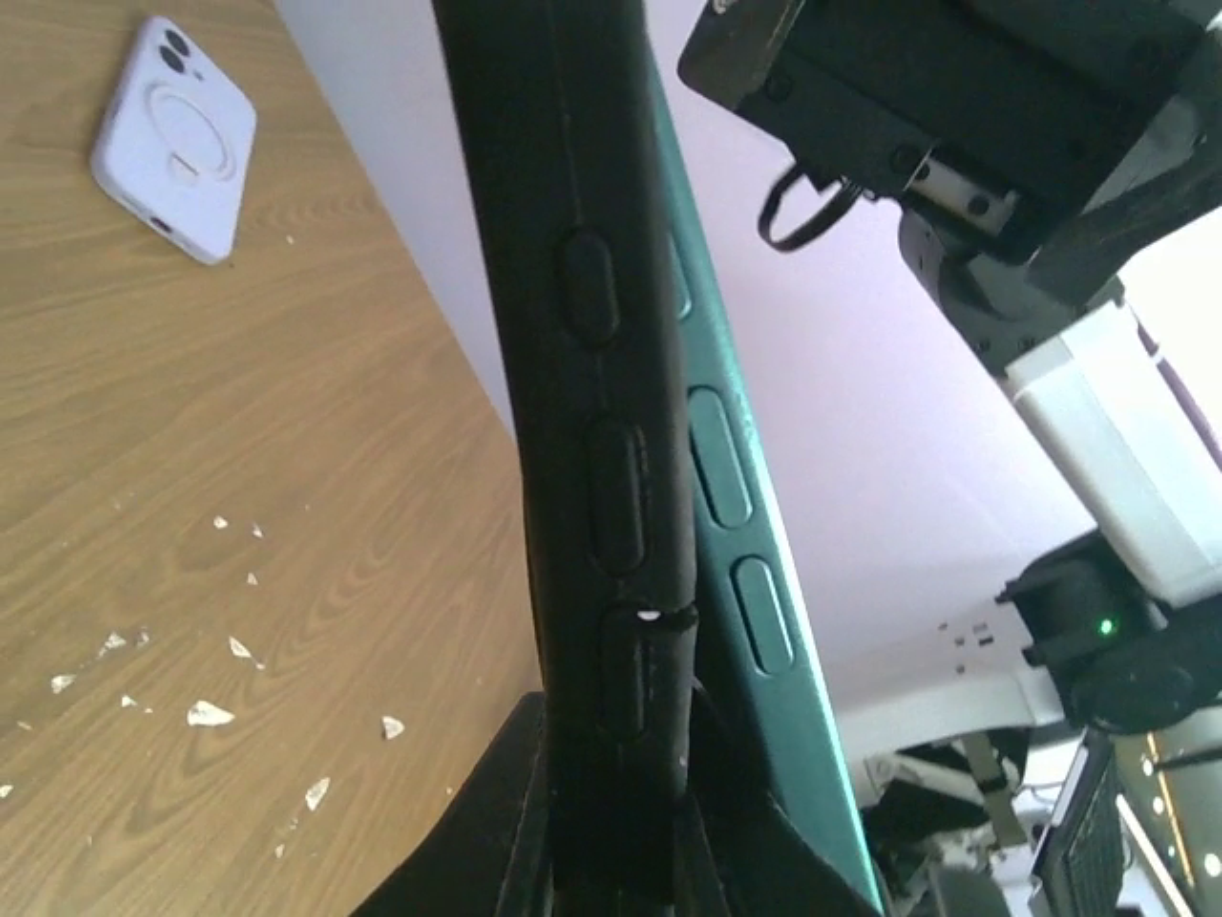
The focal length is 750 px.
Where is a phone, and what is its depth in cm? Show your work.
Location: (176, 142)
Edges: (107, 109), (247, 165)
Size in the image = sqrt((247 - 107)^2 + (165 - 109)^2) = 151 px
Real size ≈ 8.4 cm
Distance from the camera = focal length * real size / size in the image = 750 * 8.4 / 151 = 41.7 cm
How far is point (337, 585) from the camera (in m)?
0.424
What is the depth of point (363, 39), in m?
0.642
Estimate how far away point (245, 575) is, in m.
0.366
